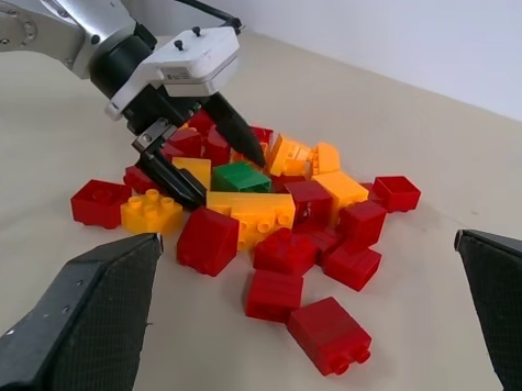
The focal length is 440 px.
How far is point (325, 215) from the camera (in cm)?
33.8
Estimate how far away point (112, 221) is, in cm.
30.1
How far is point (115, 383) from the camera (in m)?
0.075
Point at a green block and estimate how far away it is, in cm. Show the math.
Location: (236, 177)
Endpoints: (212, 176), (268, 178)
Span in pixels = sqrt((268 - 212)^2 + (178 - 176)^2) = 56 px
True span: about 4.4 cm
Distance = focal length * true span / span in pixels = 440 * 4.4 / 56 = 34.6 cm
